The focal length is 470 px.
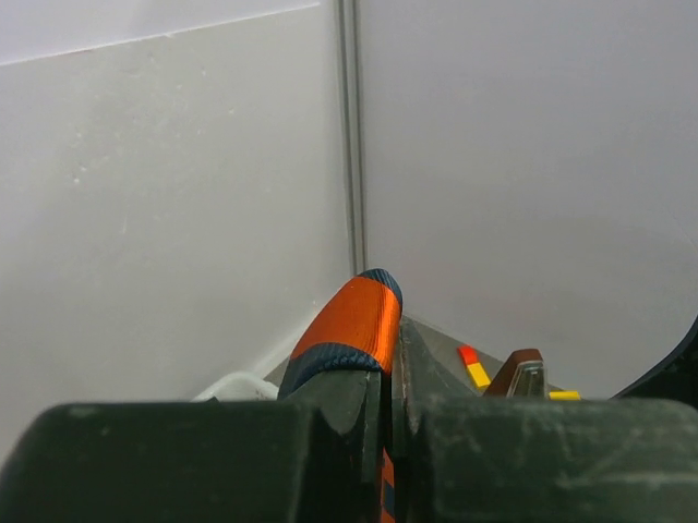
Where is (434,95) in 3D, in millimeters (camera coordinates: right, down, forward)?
(137, -264, 738)

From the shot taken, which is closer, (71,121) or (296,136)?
(71,121)

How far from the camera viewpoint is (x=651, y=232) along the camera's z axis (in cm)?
62.5

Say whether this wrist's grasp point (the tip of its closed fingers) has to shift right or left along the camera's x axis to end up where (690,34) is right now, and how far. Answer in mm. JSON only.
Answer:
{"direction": "right", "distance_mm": 377}

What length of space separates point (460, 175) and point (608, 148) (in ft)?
0.77

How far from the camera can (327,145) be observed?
84.8 cm

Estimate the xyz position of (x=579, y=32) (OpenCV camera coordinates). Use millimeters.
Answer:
(292, -291, 567)

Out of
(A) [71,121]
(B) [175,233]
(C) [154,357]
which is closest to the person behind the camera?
(A) [71,121]

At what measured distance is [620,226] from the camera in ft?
2.13

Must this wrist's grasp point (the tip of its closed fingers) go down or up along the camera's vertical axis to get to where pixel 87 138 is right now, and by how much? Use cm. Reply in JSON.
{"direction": "up", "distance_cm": 15.1}

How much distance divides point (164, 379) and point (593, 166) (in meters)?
0.70

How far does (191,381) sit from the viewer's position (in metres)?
0.78

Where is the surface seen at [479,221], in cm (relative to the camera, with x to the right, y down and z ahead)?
(22.7, -6.9, 80.0)

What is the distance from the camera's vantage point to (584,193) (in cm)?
66.1

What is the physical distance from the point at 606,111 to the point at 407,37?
31.8 cm

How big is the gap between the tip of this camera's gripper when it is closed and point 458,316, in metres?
0.83

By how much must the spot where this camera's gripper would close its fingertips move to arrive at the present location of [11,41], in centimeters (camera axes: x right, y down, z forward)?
(-31.6, -21.9, 30.8)

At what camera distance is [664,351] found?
697 mm

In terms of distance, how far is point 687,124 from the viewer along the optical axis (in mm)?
538

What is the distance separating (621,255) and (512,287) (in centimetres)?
20.1

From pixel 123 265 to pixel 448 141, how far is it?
1.673ft

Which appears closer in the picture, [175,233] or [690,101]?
[690,101]

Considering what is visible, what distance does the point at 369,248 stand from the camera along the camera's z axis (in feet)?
3.31

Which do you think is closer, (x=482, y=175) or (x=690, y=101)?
(x=690, y=101)

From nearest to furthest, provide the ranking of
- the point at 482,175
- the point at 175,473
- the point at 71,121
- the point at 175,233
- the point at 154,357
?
the point at 175,473, the point at 71,121, the point at 175,233, the point at 154,357, the point at 482,175

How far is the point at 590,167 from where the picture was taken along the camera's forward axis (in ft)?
2.09

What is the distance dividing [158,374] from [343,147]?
19.37 inches
